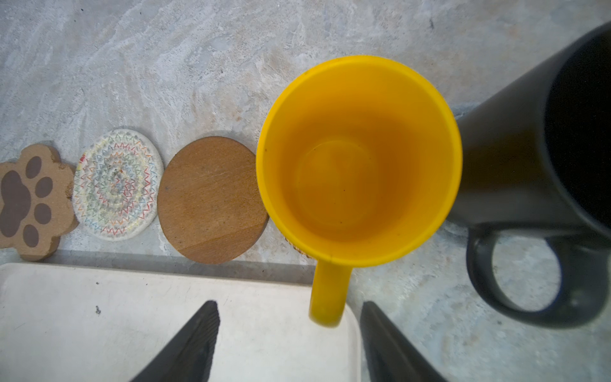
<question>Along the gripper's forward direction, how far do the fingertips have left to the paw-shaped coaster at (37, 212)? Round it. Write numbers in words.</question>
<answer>Fourteen centimetres</answer>
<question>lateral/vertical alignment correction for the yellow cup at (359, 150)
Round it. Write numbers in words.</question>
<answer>Right six centimetres, up four centimetres</answer>
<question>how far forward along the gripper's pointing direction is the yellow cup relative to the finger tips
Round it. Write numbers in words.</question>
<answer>Ten centimetres</answer>
